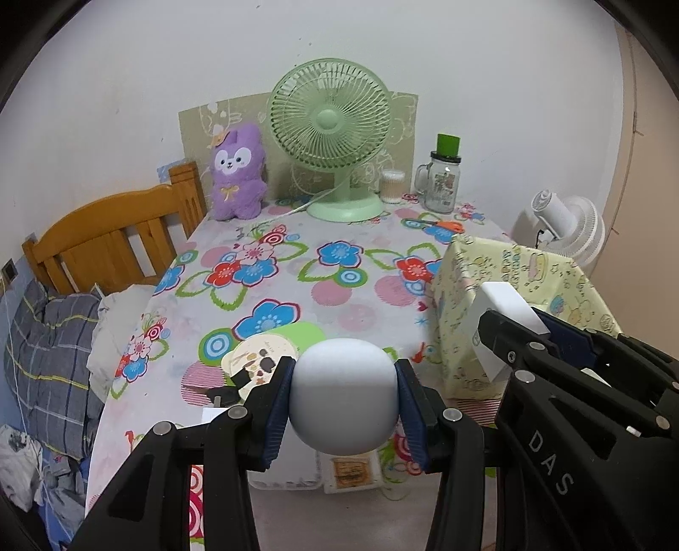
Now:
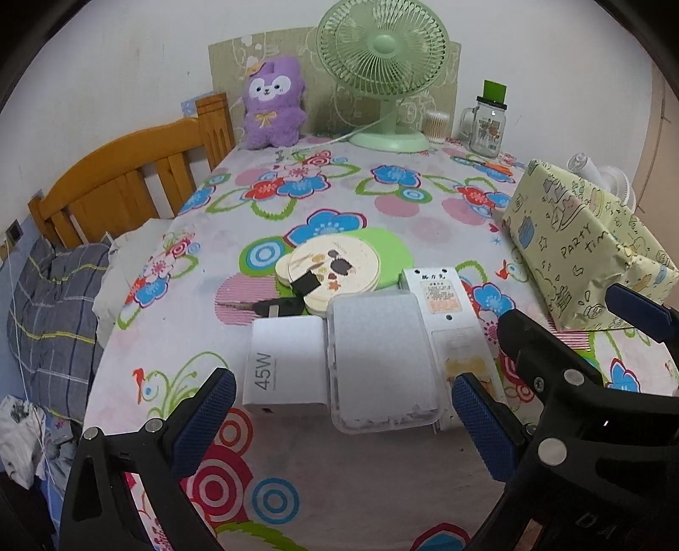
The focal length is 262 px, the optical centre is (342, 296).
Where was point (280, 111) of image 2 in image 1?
[242, 184]
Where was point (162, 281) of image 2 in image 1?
[142, 361]
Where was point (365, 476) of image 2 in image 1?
[275, 517]
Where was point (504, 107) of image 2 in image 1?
[457, 161]
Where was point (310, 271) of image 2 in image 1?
[244, 368]
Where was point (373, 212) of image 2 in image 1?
[308, 302]
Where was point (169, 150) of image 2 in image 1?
[147, 215]
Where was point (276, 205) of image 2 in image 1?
[230, 294]
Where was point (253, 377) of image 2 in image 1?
hidden
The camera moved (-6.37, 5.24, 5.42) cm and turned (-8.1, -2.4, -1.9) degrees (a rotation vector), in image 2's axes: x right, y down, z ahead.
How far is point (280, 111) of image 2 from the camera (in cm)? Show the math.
In image 1: (242, 184)
Lens distortion: too large to triangulate
Depth ≈ 41.3 cm
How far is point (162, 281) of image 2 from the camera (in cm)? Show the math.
In image 1: (142, 361)
Lens distortion: too large to triangulate
Depth ≈ 21.7 cm
